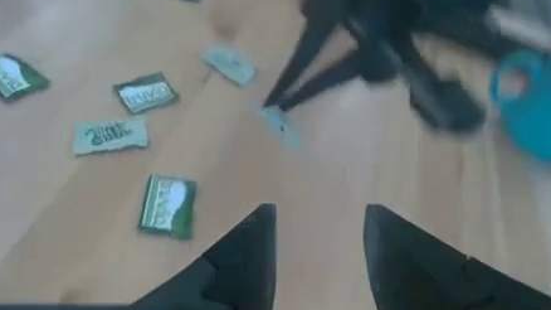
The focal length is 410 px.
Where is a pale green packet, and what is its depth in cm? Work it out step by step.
Position in the image: (107, 135)
Edge pixels: (74, 140), (146, 130)
Apparent size = sqrt((146 - 74)^2 + (140 - 130)^2) = 73 px
True size ≈ 5.8 cm
Depth = focal length * true size / apparent size = 410 * 5.8 / 73 = 32.6 cm
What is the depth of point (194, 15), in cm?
48.5
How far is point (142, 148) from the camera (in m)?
0.345
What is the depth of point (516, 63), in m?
0.489
